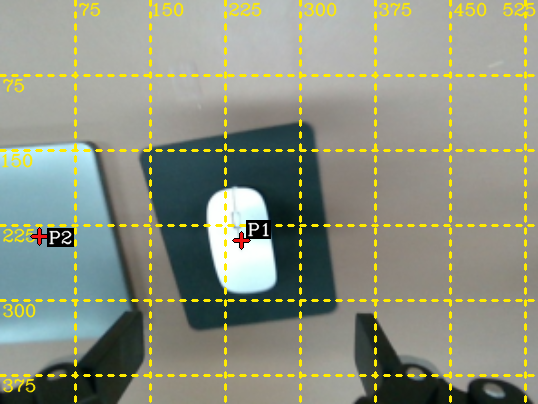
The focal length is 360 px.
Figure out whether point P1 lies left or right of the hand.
Point P1? left.
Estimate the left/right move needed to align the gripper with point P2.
Close to 21.9 centimeters to the left.
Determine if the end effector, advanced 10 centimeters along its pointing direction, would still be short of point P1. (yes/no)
yes
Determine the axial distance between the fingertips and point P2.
About 18.6 centimeters.
